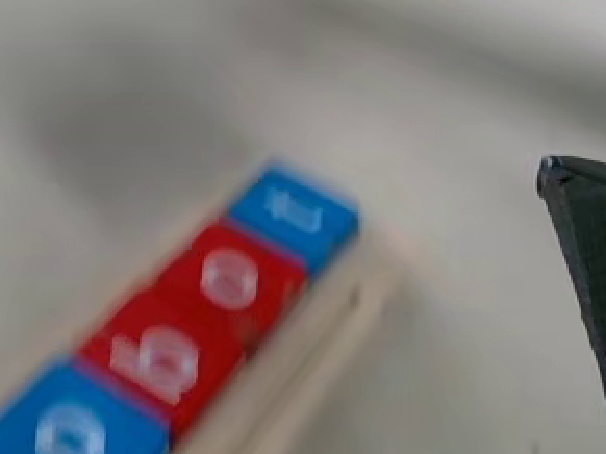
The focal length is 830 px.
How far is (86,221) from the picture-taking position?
8.91 inches

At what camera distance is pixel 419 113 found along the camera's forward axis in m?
0.304

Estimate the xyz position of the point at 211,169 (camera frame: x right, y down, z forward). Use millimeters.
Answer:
(-28, -18, 253)

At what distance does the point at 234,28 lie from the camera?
32.0cm

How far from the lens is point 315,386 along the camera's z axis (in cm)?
20.5

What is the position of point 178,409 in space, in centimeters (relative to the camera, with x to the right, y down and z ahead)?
(-2.6, 3.8, 17.5)

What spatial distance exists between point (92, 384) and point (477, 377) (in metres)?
0.099

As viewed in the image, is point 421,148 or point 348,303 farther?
point 421,148

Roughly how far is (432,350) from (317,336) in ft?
0.101

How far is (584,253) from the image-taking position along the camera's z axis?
0.094m

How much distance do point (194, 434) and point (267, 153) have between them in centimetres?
11.0

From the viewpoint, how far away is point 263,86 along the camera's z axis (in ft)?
0.961

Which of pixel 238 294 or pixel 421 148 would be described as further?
pixel 421 148

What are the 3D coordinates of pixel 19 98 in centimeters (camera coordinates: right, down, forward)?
(-9.1, -4.1, 25.5)

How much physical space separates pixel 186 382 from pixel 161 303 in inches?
0.87

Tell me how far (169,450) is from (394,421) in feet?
0.186

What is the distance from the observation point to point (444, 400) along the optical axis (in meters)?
0.211

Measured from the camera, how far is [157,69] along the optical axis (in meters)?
0.285

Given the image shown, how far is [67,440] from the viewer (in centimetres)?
16.3

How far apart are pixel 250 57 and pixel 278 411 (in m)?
0.154
